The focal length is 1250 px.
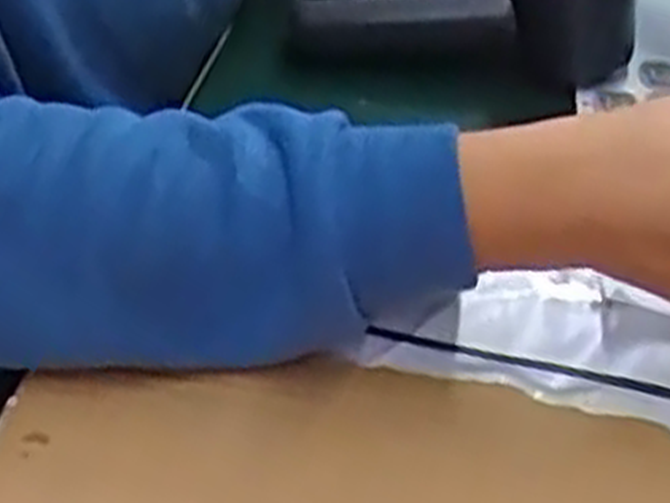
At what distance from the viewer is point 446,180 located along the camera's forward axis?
360 millimetres

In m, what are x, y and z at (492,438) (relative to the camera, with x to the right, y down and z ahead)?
(0.049, 0.058, 0.389)

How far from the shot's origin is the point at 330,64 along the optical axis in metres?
0.571

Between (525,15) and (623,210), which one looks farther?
(525,15)

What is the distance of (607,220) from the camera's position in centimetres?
35.6

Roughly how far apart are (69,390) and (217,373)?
0.047 metres

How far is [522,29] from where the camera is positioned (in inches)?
21.33

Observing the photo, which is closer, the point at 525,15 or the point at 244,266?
the point at 244,266

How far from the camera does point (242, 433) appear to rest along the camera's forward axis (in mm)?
389

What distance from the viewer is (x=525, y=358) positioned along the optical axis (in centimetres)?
41.3

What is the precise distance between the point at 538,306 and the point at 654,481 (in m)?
0.086

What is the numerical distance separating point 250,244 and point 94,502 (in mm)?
87

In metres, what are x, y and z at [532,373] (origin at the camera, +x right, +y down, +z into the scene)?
(0.065, 0.040, 0.409)

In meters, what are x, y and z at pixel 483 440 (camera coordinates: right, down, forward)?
(0.046, 0.058, 0.389)

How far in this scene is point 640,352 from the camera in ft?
1.380

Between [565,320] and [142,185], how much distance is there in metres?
0.158

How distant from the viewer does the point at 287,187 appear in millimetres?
366

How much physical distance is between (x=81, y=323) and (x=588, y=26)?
26.5 centimetres

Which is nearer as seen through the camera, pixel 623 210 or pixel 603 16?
pixel 623 210

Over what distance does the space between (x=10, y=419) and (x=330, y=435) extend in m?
0.100

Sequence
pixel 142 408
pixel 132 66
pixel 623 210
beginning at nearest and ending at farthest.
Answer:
pixel 623 210 < pixel 142 408 < pixel 132 66

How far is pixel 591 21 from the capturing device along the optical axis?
1.737 ft

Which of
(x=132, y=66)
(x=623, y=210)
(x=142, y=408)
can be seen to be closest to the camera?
(x=623, y=210)
